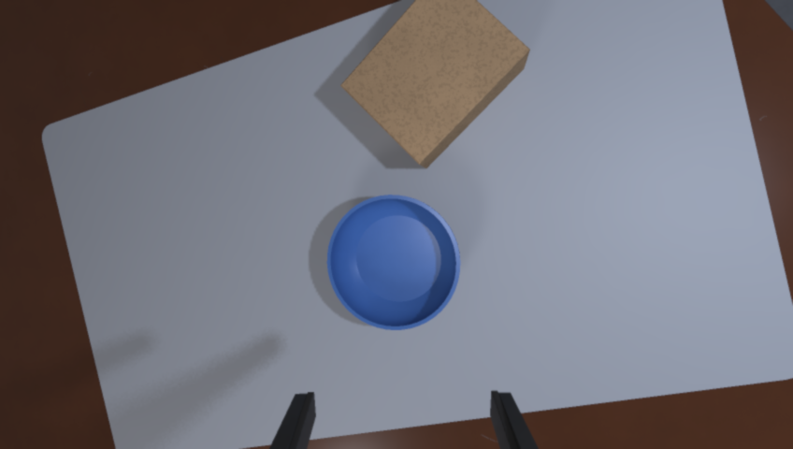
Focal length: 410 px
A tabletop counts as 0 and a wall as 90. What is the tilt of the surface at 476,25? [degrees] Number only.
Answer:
0
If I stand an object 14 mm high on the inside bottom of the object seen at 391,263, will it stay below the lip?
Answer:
Yep.
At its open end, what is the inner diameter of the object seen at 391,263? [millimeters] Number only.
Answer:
96
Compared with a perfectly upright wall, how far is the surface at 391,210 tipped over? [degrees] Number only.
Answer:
52
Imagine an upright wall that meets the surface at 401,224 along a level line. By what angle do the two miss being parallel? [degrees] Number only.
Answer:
90
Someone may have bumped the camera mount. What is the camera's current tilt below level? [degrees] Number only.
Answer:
78
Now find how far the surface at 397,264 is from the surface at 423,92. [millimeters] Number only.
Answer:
133
